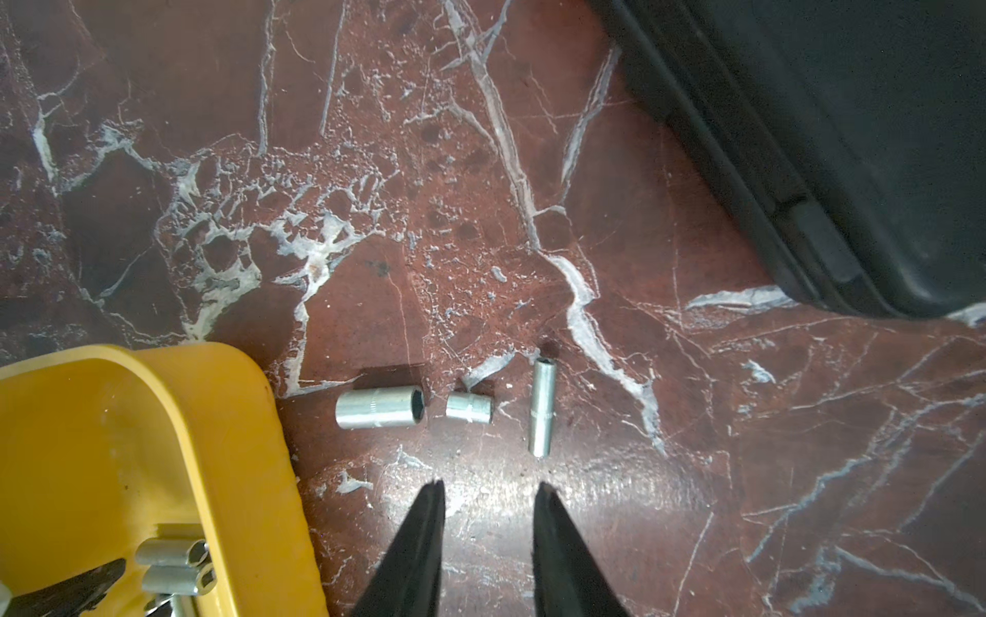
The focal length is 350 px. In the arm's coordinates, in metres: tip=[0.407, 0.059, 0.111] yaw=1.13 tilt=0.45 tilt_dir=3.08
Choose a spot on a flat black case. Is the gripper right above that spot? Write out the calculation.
Flat black case: pixel (854, 133)
Where the gripper would land: (518, 392)
Error right in the picture: about 0.102 m
Error up in the picture: about 0.098 m
Picture right, in the arm's axes = (cos(yaw), sin(yaw)) = (cos(1.13), sin(1.13)) = (0.427, 0.904)
Picture up, in the arm's axes = (-sin(yaw), cos(yaw)) = (-0.904, 0.427)
Move = error right * picture right + error up * picture up = 0.102 * (0.427, 0.904) + 0.098 * (-0.904, 0.427) = (-0.045, 0.134) m
New position = tip + move = (0.407, 0.059) + (-0.045, 0.134) = (0.362, 0.193) m
Distance to move = sqrt((-0.045)^2 + 0.134^2) = 0.141 m
Lined up (within 0.02 m)? 0.141 >= 0.02, so no
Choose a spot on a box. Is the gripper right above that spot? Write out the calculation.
Box: pixel (108, 428)
Where the gripper would land: (518, 392)
Error right in the picture: about -0.285 m
Error up in the picture: about -0.040 m
Picture right, in the arm's axes = (cos(yaw), sin(yaw)) = (cos(1.13), sin(1.13)) = (0.427, 0.904)
Picture up, in the arm's axes = (-sin(yaw), cos(yaw)) = (-0.904, 0.427)
Move = error right * picture right + error up * picture up = -0.285 * (0.427, 0.904) + (-0.040) * (-0.904, 0.427) = (-0.086, -0.275) m
New position = tip + move = (0.407, 0.059) + (-0.086, -0.275) = (0.321, -0.216) m
Distance to move = sqrt((-0.086)^2 + (-0.275)^2) = 0.288 m
Lined up (within 0.02 m)? 0.288 >= 0.02, so no
